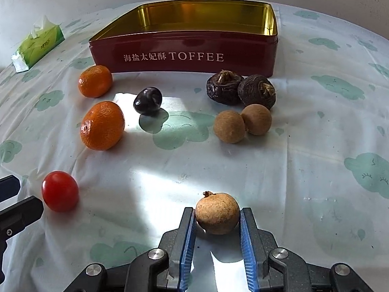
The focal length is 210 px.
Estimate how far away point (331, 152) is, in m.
0.156
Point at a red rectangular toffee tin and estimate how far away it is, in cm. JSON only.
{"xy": [191, 57], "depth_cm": 20.7}
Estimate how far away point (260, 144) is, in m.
0.161
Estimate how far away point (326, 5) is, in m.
0.451
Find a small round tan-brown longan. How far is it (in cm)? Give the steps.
Position in the image: (216, 212)
Endpoints: (195, 211), (239, 216)
Size in pixels = sqrt((239 - 195)^2 + (216 - 211)^2) = 44 px
Actual size ≈ 2.5 cm
Depth = focal length * actual size / size in pixels = 210 * 2.5 / 44 = 11.9 cm
